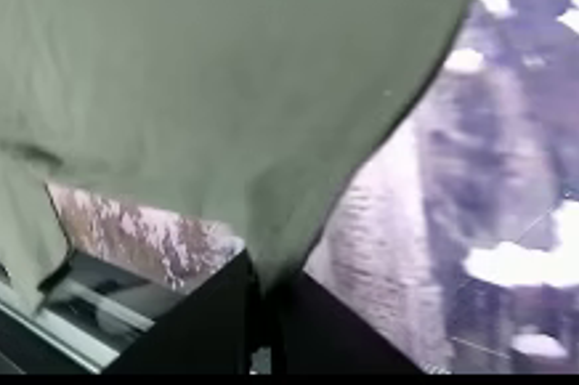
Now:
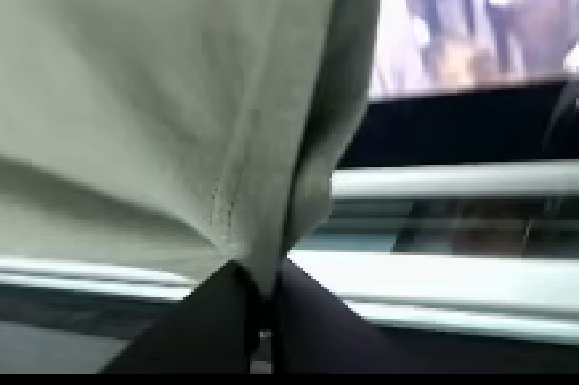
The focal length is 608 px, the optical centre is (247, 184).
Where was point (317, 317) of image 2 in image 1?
on the gripper
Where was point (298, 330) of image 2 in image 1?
on the gripper
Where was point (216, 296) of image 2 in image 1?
on the gripper
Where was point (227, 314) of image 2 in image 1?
on the gripper
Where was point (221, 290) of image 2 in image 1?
on the gripper
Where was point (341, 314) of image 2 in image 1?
on the gripper
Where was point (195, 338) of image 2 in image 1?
on the gripper
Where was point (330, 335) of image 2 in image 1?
on the gripper
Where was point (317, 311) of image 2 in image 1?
on the gripper
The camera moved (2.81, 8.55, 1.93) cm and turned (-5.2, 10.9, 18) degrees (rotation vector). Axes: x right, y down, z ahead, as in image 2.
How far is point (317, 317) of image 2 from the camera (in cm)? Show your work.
In image 1: it moves with the camera, so can't triangulate
Estimated depth: about 11.9 cm
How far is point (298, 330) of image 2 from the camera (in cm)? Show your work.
In image 1: it moves with the camera, so can't triangulate
Estimated depth: about 11.3 cm
